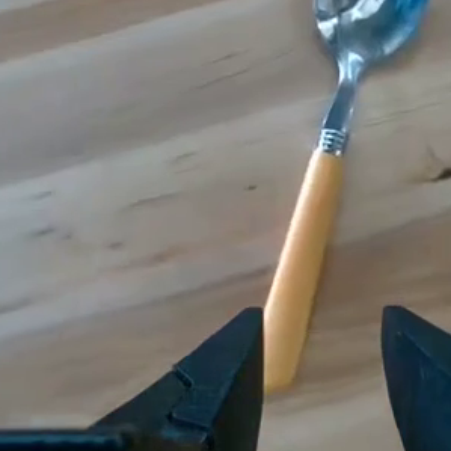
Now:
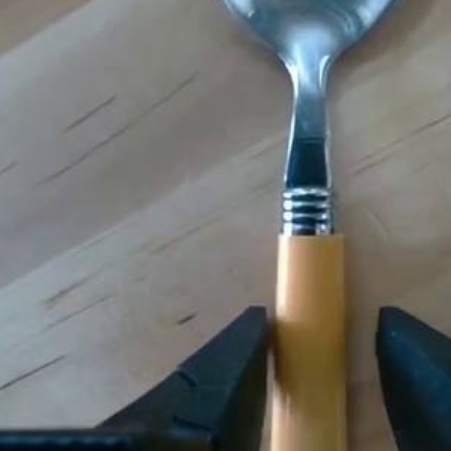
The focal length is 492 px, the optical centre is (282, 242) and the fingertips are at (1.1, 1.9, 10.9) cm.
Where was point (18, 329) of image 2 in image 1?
[148, 172]
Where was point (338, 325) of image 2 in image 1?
[332, 210]
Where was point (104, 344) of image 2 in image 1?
[198, 191]
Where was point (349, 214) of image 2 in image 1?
[352, 149]
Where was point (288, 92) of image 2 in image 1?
[336, 76]
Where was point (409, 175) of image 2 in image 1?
[389, 135]
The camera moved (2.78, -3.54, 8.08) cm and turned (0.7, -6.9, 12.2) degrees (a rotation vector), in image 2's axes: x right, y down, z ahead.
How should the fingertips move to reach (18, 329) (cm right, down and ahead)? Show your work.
Same point in image 1: (148, 172)
Lens distortion: small
Corrected for the turn = (148, 172) rotated by (-0.7, 6.9, -12.2) degrees = (199, 203)
Shift in x = 199 - 18 = 181 px
Pixels from centre = 199 - 282 = -83 px
Depth = (focal length * move right - pixels from centre * move ahead) / shift = (492 * 2.78 - (-83) * 8.08) / 181 = (1367.76 - (-670.64)) / 181 = 2038.4 / 181 = 11.3 cm
Right of the camera = (x - centre x) * depth / focal length = (18 - 282) * 11.3 / 492 = -6.1 cm
Down from the camera = (y - centre y) * depth / focal length = (329 - 242) * 11.3 / 492 = 2.0 cm
From the fingertips = (right, down, depth) - fingertips = (-6.1, 2.0, 11.3) - (1.1, 1.9, 10.9) = (-7.2, 0.1, 0.4) cm
Would closing now pinch that exact spot? no
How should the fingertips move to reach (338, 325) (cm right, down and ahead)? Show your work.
Same point in image 1: (332, 210)
Lens distortion: small
Corrected for the turn = (332, 210) rotated by (-0.7, 6.9, -12.2) degrees = (385, 199)
Shift in y = 199 - 325 = -126 px
Pixels from centre = 199 - 242 = -43 px
Depth = (focal length * move down - pixels from centre * move ahead) / shift = (492 * (-3.54) - (-43) * 8.08) / (-126) = (-1741.68 - (-347.44)) / (-126) = -1394.24 / (-126) = 11.1 cm
Right of the camera = (x - centre x) * depth / focal length = (338 - 282) * 11.1 / 492 = 1.3 cm
Down from the camera = (y - centre y) * depth / focal length = (325 - 242) * 11.1 / 492 = 1.9 cm
From the fingertips = (right, down, depth) - fingertips = (1.3, 1.9, 11.1) - (1.1, 1.9, 10.9) = (0.2, 0.0, 0.2) cm
Would closing now pinch that exact spot? yes
